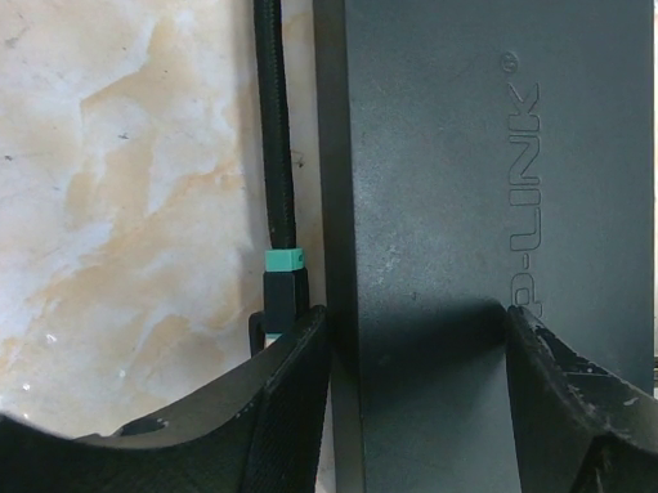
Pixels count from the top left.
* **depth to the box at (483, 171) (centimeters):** 13.9
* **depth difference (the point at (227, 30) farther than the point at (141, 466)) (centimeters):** 9.5
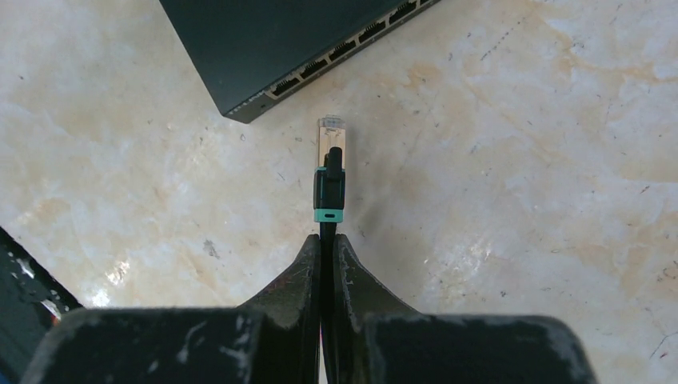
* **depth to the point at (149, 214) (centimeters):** 18.3
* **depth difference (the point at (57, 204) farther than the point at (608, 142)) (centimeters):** 4.8
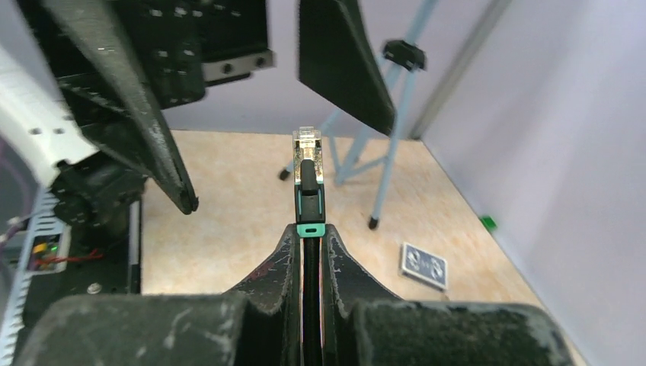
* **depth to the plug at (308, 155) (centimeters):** 13.1
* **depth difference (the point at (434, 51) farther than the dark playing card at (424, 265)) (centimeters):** 19.4
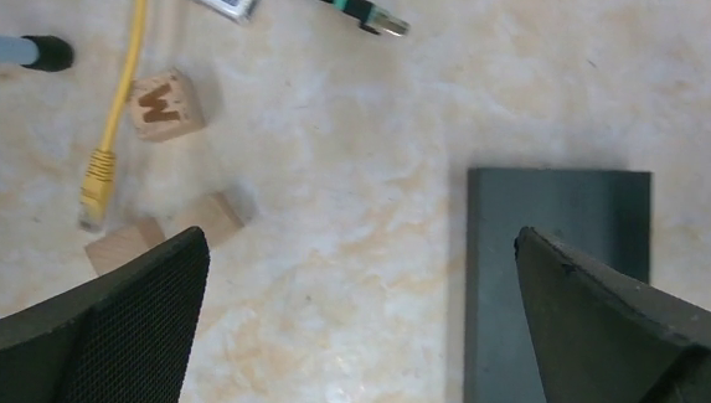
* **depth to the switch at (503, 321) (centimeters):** 29.3
